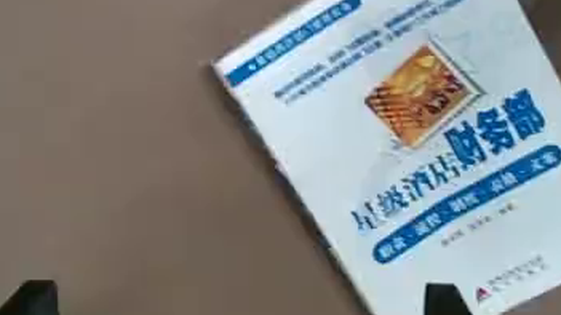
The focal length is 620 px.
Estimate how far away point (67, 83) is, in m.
0.352
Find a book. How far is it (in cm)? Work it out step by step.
Position in the image: (411, 109)
Endpoints: (307, 211), (555, 73)
Span in the image = √((555 − 307)² + (211 − 73)²) = 284 px
True span ≈ 18.6 cm
Distance = focal length × true span ÷ span in the image = 620 × 18.6 ÷ 284 = 40.6 cm
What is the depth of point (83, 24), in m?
0.353
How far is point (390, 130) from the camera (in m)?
0.374
